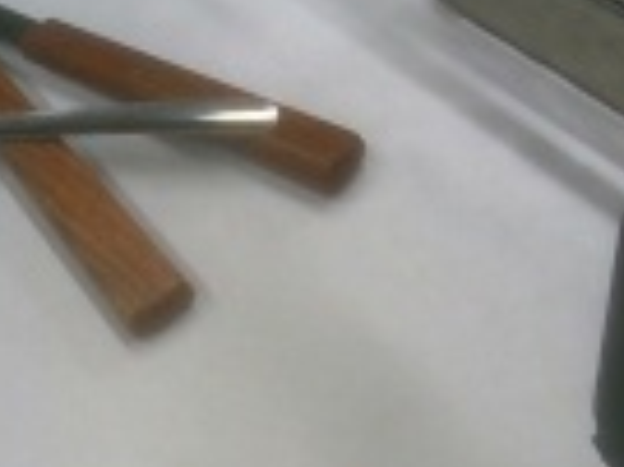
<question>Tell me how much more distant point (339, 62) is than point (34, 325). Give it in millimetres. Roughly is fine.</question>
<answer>That's about 40 millimetres.</answer>
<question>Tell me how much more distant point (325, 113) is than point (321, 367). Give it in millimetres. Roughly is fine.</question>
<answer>That's about 41 millimetres.</answer>
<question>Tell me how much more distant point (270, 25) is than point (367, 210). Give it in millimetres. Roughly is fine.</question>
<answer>That's about 39 millimetres.</answer>
